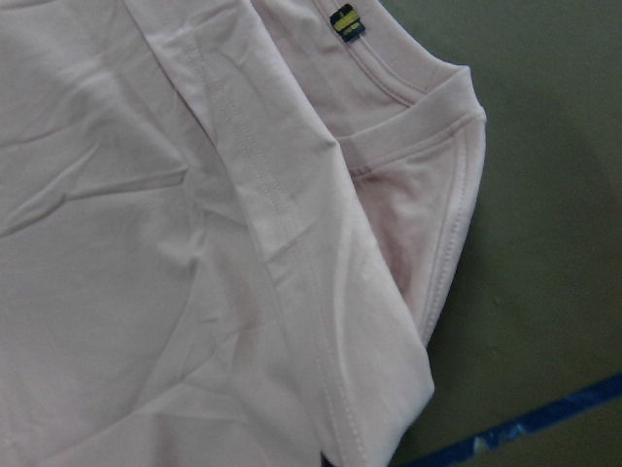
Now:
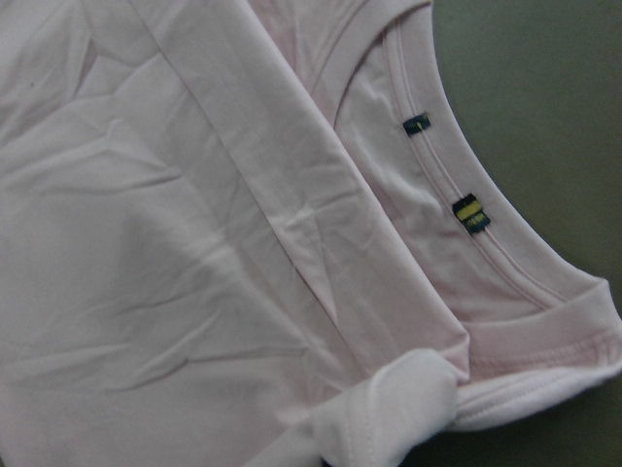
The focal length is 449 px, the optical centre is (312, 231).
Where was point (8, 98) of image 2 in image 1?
out of view
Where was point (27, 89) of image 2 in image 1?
out of view
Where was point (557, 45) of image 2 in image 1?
out of view
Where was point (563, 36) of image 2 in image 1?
out of view
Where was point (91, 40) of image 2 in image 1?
out of view
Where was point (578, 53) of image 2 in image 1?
out of view
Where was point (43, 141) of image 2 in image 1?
out of view
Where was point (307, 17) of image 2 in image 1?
out of view
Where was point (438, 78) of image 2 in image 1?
out of view
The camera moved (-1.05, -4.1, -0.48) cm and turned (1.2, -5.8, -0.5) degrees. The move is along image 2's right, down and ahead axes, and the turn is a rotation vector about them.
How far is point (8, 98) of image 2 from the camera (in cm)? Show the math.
Same point in image 1: out of view, so can't triangulate
Depth ≈ 28.0 cm
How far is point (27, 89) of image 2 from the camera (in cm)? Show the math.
Same point in image 1: out of view, so can't triangulate
Depth ≈ 27.6 cm
